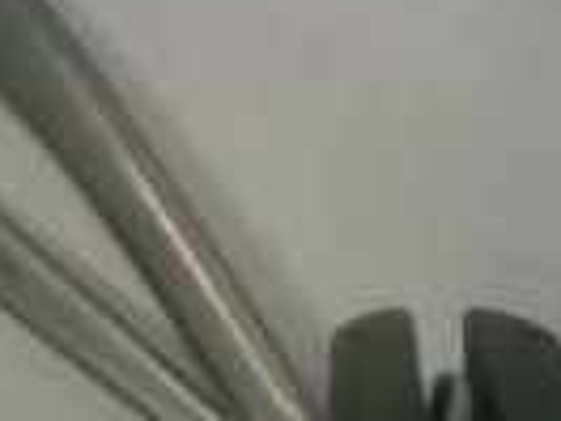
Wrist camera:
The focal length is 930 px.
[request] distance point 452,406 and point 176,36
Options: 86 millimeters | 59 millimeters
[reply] 86 millimeters
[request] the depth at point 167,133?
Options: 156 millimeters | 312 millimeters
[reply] 156 millimeters
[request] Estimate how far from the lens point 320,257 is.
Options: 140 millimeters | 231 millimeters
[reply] 140 millimeters
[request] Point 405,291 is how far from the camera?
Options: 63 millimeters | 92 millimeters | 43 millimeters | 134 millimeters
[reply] 134 millimeters
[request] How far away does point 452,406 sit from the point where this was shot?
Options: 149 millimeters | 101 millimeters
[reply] 101 millimeters
